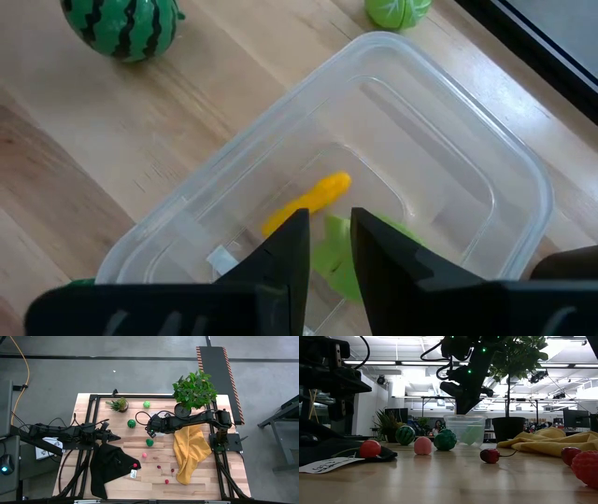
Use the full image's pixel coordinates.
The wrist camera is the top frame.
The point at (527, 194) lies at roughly 23.6 cm from the camera.
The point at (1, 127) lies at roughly 18.4 cm from the camera.
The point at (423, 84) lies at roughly 24.7 cm from the camera.
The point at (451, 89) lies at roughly 14.8 cm from the camera.
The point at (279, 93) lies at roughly 22.3 cm from the camera.
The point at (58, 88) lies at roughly 19.7 cm from the camera.
